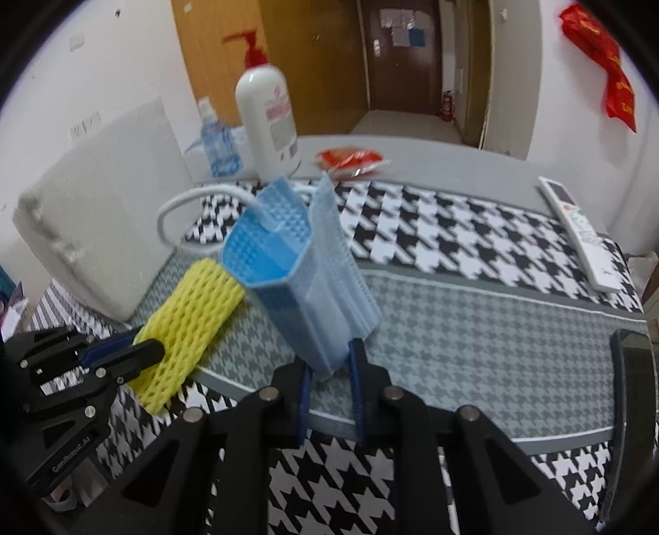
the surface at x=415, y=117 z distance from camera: 106 inches
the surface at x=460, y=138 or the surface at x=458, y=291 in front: the surface at x=458, y=291
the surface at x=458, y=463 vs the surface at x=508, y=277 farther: the surface at x=508, y=277
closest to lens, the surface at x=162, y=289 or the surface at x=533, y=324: the surface at x=533, y=324
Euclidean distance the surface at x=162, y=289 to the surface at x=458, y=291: 10 inches
